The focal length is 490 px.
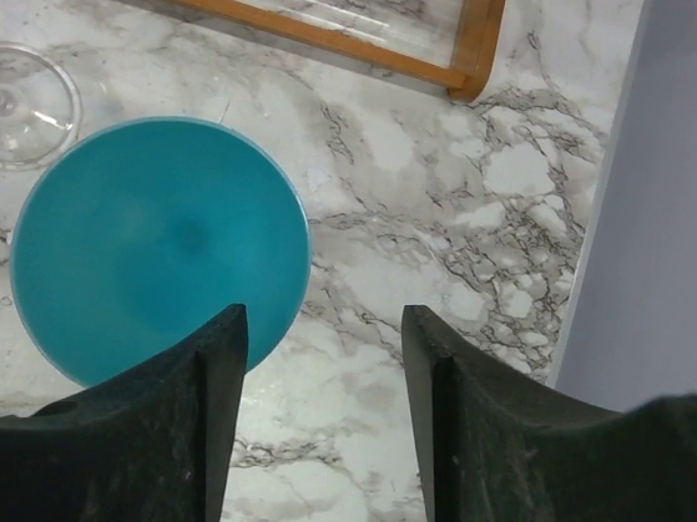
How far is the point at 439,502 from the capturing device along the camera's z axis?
0.10m

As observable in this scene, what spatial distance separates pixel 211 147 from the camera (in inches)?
6.25

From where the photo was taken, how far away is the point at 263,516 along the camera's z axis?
0.33 metres

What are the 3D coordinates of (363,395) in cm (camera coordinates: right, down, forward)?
(1.0, 9.3, 34.0)

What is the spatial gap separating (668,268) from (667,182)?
0.215 feet

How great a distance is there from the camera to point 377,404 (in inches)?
13.54

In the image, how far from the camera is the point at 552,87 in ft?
1.16

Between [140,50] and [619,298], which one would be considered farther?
[619,298]

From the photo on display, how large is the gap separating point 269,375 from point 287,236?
6.98 inches

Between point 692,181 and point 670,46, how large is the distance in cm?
11.8

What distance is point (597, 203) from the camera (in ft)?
1.29

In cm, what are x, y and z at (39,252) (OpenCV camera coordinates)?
(-8.9, -0.3, 14.0)

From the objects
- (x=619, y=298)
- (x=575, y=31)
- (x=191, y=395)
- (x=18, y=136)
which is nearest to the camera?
(x=191, y=395)

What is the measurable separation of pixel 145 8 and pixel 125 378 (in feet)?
0.87

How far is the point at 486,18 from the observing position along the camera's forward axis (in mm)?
297

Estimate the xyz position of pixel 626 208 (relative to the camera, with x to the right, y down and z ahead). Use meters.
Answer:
(0.220, -0.041, 0.385)

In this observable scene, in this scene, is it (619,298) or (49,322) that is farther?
(619,298)

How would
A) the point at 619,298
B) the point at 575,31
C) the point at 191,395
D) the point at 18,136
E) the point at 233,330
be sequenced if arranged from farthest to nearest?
the point at 619,298, the point at 575,31, the point at 18,136, the point at 233,330, the point at 191,395

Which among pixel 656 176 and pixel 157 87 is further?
pixel 656 176

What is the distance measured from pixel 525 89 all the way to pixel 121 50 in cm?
26.8

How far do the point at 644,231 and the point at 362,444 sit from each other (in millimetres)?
265

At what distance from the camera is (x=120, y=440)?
0.212 feet

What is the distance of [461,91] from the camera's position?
0.31 m
